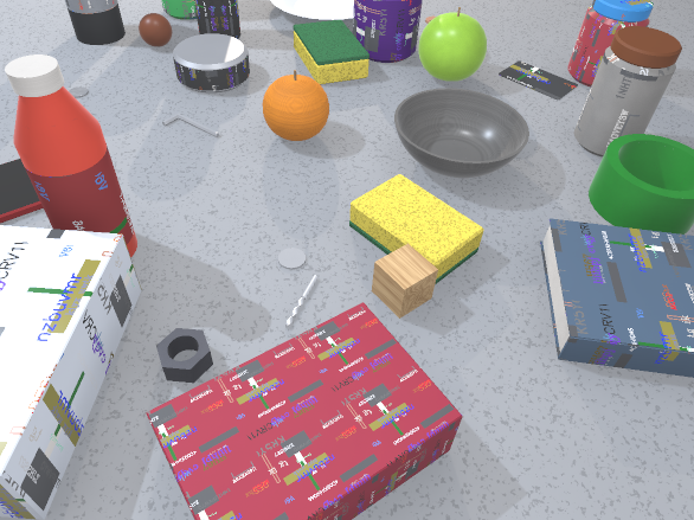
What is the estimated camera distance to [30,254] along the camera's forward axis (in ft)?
1.227

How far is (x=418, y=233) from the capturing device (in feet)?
1.477

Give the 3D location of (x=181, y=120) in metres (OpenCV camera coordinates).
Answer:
(-0.177, -0.150, 0.600)

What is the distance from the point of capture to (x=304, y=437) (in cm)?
30.8

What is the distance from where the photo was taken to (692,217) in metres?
0.486

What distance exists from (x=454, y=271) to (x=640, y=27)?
1.035 feet

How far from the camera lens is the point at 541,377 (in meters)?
0.395

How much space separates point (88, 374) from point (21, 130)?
0.163 metres

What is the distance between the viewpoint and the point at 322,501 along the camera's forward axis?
285mm

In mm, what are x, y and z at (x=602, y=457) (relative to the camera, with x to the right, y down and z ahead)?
(163, 126, 355)

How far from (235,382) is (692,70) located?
737mm

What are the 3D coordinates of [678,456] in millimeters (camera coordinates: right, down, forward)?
(214, 127, 358)

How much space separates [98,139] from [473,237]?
0.289 meters

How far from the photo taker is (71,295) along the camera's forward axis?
351mm

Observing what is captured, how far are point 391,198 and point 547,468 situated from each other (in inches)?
9.53

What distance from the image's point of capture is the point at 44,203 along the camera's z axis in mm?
399

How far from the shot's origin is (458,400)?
1.245 ft
